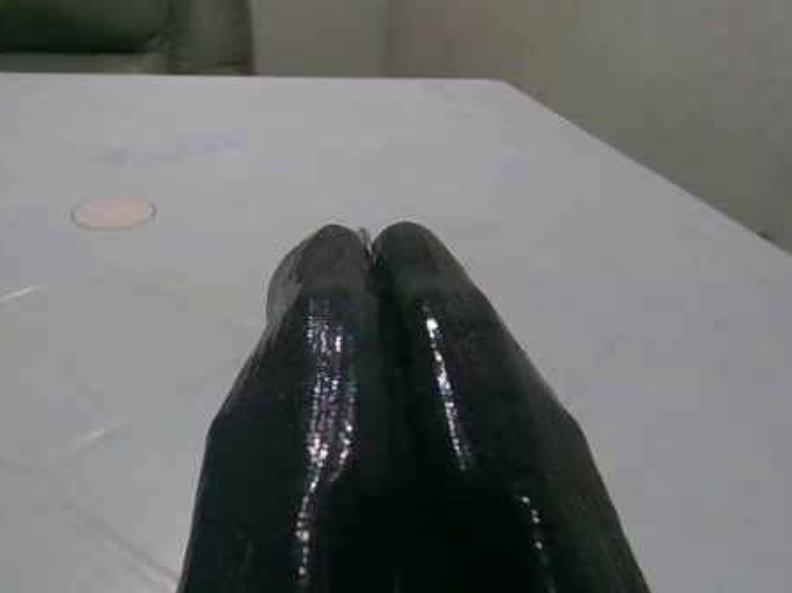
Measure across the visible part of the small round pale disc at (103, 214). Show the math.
Actual size: about 4.9 cm
Edge pixels: (73, 214), (155, 214)
Size in the image = 155 - 73 = 82 px
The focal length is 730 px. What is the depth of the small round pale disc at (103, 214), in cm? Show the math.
Depth = focal length * actual size / size in the image = 730 * 4.9 / 82 = 43.6 cm
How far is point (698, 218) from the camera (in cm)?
45.8
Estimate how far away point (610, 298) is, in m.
0.36
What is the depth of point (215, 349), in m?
0.31
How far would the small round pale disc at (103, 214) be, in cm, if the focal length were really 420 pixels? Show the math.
Depth = focal length * actual size / size in the image = 420 * 4.9 / 82 = 25.1 cm
